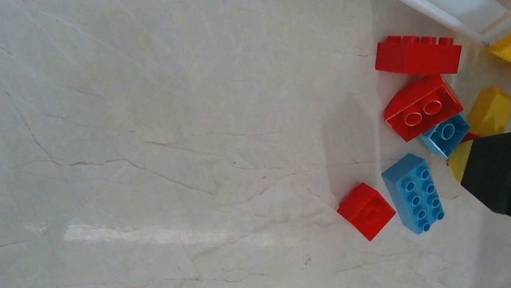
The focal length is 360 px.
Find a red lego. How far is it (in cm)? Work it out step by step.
Position in the image: (408, 54)
Edges: (377, 54), (459, 56)
Size in the image = √((459 − 377)² + (56 − 54)²) = 82 px
Actual size ≈ 5.6 cm
Distance from the camera = focal length × actual size / size in the image = 360 × 5.6 / 82 = 24.6 cm
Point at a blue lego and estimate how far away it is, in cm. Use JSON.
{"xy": [408, 181], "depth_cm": 27.8}
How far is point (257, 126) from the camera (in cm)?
23.8
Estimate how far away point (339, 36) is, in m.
0.240
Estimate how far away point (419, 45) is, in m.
0.231
